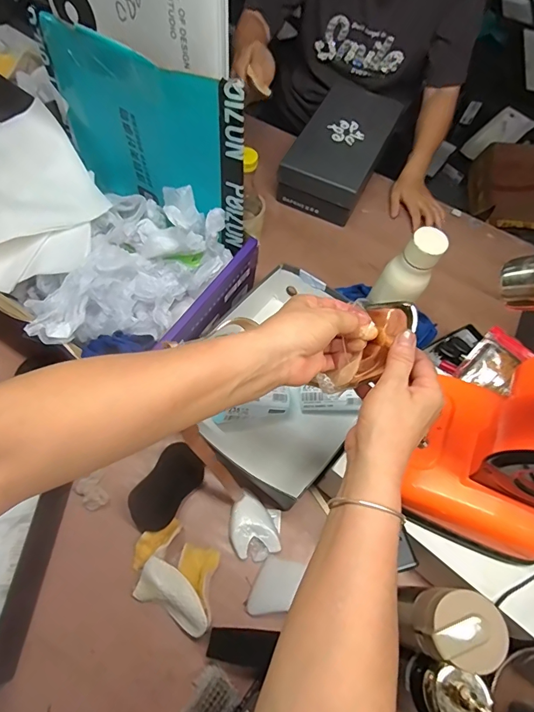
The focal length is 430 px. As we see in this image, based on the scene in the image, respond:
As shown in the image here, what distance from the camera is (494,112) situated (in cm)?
203.2

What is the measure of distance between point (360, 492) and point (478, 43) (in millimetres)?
2607

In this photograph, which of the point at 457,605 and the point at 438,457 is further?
the point at 438,457

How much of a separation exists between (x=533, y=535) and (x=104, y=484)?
551 mm

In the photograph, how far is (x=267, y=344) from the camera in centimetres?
32.8

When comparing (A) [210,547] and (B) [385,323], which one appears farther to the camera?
(A) [210,547]

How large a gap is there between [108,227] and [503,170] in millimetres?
1697

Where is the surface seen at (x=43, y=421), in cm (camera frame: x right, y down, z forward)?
(-13.6, 4.0, 24.7)

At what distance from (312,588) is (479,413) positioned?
330 millimetres

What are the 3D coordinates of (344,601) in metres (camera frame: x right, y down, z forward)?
(0.051, 0.165, 0.284)

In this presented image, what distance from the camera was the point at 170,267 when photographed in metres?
0.66

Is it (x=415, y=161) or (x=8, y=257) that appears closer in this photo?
(x=8, y=257)

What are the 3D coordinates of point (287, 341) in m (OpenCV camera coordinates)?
(0.015, -0.010, 0.334)

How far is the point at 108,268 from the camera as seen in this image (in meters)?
0.61

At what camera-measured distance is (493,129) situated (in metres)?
2.03

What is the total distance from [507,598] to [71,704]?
535 mm

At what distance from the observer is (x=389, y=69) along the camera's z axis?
101.4 cm

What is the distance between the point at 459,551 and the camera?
21.12 inches

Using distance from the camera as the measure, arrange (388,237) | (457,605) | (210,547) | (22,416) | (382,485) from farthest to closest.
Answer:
1. (388,237)
2. (210,547)
3. (457,605)
4. (382,485)
5. (22,416)

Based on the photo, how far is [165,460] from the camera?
0.60 m

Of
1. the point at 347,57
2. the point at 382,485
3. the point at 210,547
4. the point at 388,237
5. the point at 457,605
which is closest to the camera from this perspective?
the point at 382,485

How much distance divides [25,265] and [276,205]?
522mm

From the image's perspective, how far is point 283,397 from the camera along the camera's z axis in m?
0.66
